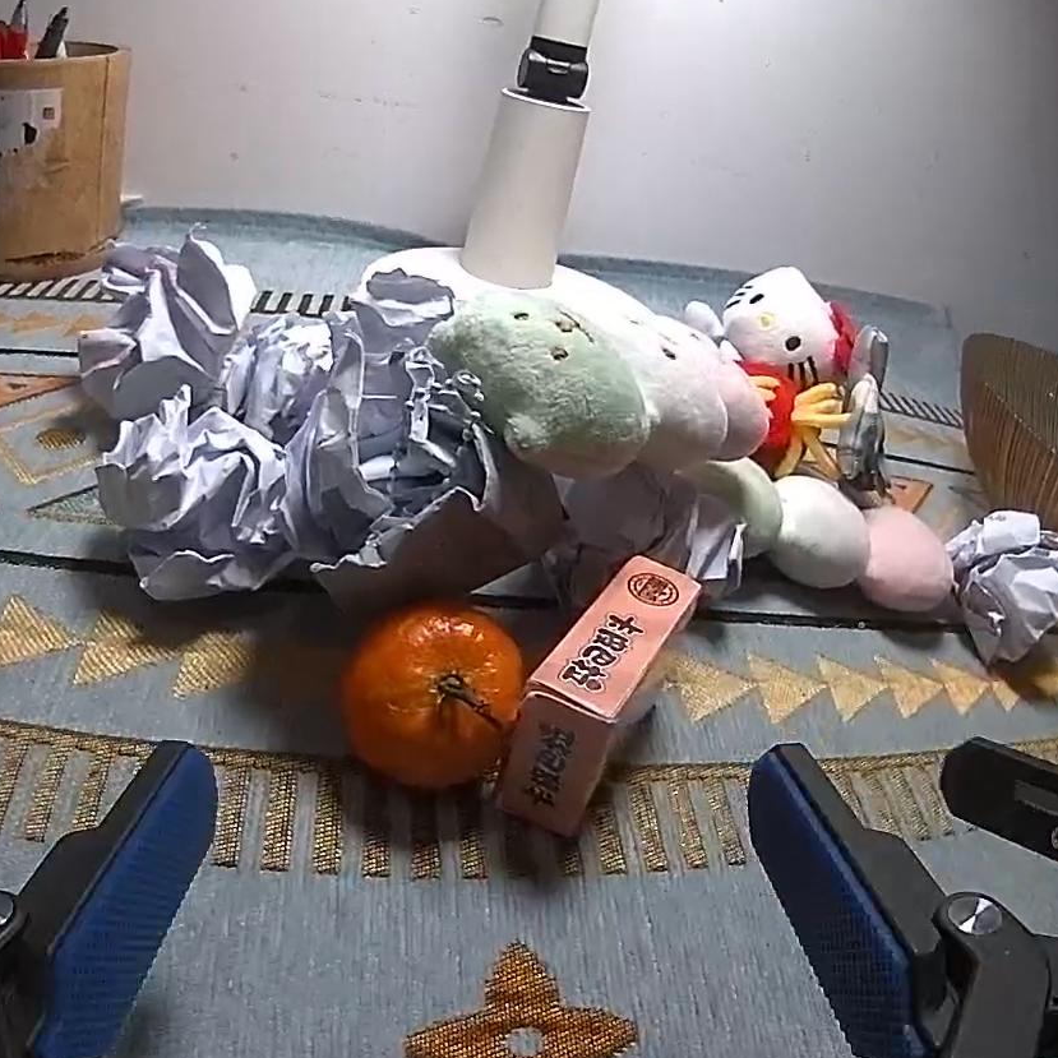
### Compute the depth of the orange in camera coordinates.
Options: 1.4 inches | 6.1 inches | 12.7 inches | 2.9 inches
6.1 inches

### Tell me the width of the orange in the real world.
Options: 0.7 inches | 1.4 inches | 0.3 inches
1.4 inches

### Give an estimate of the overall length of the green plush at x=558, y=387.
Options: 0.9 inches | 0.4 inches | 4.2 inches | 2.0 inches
2.0 inches

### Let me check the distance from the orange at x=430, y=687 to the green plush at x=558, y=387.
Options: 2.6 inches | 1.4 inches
2.6 inches

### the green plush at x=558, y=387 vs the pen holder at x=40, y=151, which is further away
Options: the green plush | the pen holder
the pen holder

